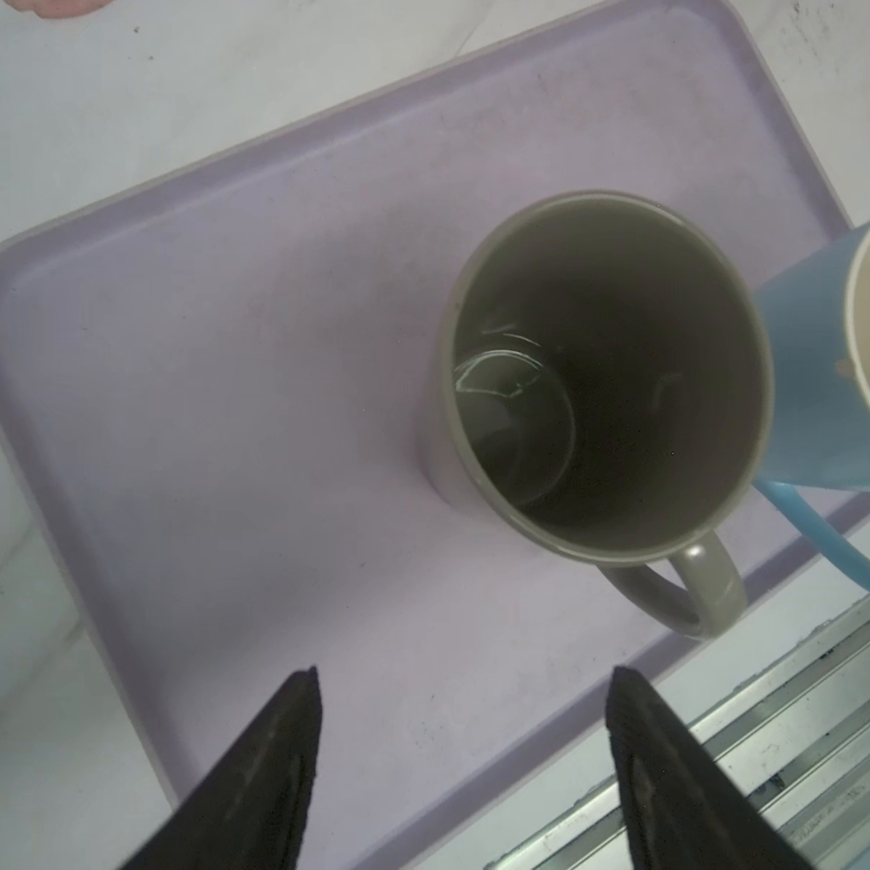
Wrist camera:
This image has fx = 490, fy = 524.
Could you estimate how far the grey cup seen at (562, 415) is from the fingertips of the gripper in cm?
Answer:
14.3
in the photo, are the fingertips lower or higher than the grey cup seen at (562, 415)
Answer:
lower
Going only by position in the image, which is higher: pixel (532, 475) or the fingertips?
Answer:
pixel (532, 475)
